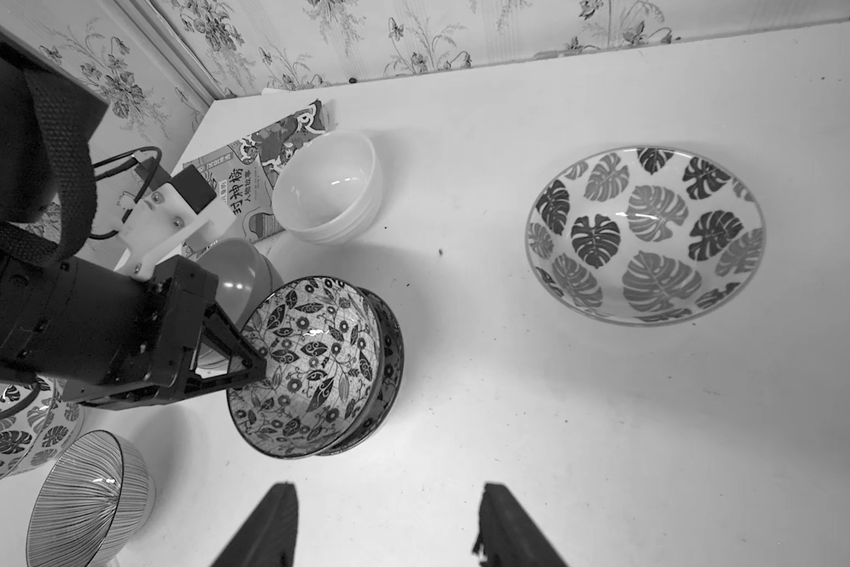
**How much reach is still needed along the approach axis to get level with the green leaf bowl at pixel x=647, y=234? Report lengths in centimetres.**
19.6 cm

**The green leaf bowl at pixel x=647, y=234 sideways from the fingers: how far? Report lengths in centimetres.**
right by 19.1 cm

